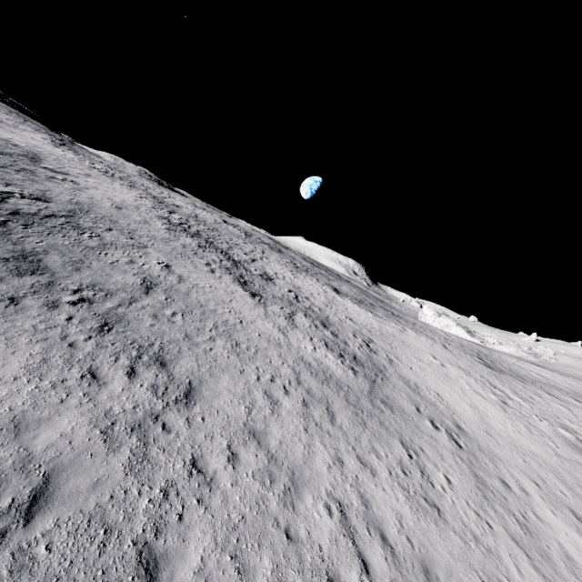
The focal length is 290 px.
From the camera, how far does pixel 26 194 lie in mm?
18547

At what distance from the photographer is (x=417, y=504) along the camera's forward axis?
9.55m

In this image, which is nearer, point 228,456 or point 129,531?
point 129,531

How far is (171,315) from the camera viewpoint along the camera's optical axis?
13.4m

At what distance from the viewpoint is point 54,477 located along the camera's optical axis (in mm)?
5883

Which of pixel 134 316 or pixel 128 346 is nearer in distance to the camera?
pixel 128 346

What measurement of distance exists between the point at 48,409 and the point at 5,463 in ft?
4.66

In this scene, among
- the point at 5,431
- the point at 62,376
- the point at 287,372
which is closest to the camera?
the point at 5,431

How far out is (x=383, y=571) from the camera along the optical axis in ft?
23.4

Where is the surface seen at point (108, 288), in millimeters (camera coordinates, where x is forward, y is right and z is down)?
(12969, -8126, -101)

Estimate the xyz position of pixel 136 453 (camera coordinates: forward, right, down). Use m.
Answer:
(7.08, -3.75, 3.95)

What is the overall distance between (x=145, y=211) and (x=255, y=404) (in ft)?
91.0

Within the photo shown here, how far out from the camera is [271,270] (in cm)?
3288

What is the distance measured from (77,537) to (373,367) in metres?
15.8

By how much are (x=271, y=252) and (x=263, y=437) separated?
139 feet

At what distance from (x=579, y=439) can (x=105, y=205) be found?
39883mm

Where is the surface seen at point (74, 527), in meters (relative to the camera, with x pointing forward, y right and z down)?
(5.36, -3.99, 4.36)

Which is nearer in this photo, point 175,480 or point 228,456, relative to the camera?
point 175,480

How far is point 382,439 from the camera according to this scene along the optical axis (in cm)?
1185

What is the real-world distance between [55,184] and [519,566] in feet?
115

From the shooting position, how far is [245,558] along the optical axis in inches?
242

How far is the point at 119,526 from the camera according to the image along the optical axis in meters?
5.69

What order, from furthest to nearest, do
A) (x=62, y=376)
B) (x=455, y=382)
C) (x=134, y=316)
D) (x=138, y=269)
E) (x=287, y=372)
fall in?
(x=455, y=382) > (x=138, y=269) > (x=287, y=372) > (x=134, y=316) > (x=62, y=376)
